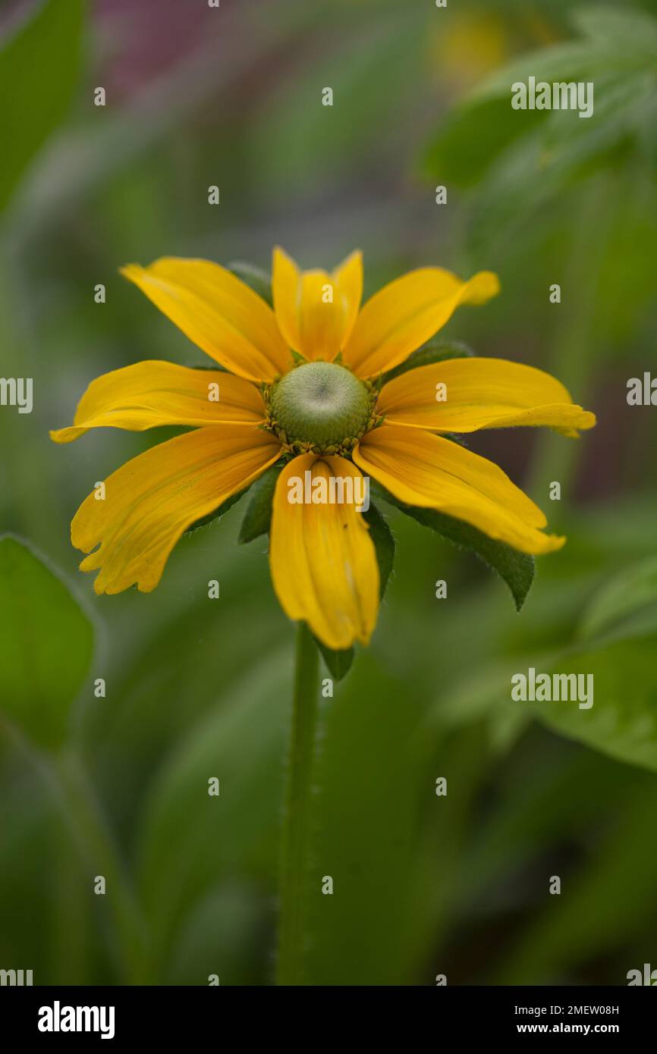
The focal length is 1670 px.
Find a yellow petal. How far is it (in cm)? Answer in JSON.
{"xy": [480, 396], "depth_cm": 26.1}
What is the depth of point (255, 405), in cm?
26.6
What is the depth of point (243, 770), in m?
0.34
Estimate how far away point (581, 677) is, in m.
0.30
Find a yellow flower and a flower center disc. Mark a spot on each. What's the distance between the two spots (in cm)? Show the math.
Yellow flower: at (308, 426), depth ≈ 25.4 cm
Flower center disc: at (321, 407), depth ≈ 25.5 cm
Offset in the image plane ≈ 0.4 cm
Depth offset = 25.5 - 25.4 = 0.1 cm
Total distance = √(offset in the image plane² + depth offset²) = √(0.4² + 0.1²) = 0.4 cm
